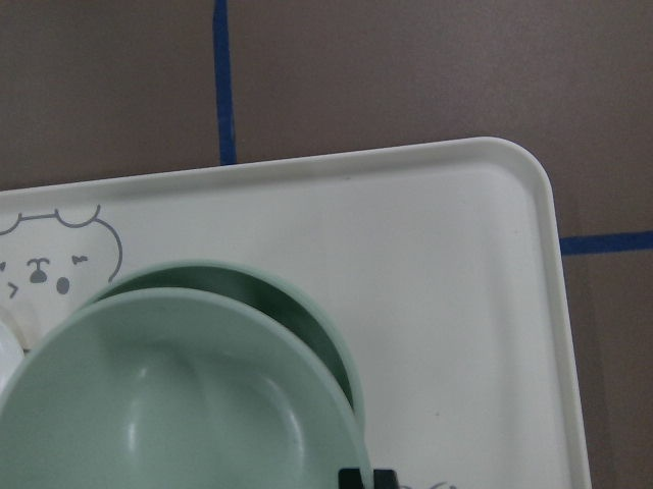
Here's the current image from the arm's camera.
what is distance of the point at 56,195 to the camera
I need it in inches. About 11.5 inches.
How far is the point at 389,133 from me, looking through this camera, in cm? Somewhere near 27.4 centimeters.
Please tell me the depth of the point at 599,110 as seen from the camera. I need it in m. Roughly 0.260 meters.
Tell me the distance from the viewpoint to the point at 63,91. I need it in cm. 30.6 centimeters or so.
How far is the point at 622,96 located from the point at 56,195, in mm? It comes to 337 millimeters.
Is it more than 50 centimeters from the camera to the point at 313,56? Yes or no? No
